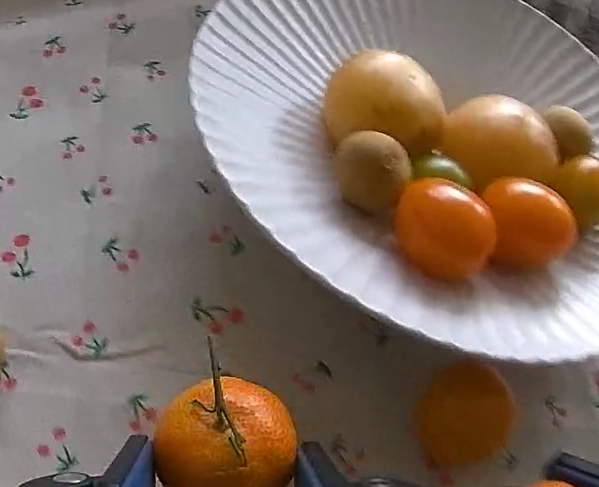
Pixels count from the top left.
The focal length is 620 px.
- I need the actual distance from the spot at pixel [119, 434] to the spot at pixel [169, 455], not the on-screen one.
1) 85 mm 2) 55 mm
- 2
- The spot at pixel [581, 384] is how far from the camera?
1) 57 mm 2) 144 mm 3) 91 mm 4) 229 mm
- 4
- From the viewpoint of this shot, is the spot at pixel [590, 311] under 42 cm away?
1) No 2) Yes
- 2
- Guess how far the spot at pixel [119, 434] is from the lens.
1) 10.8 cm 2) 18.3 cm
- 2
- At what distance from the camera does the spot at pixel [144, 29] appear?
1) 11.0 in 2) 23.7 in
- 1
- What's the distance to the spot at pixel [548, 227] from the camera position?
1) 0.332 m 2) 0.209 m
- 2
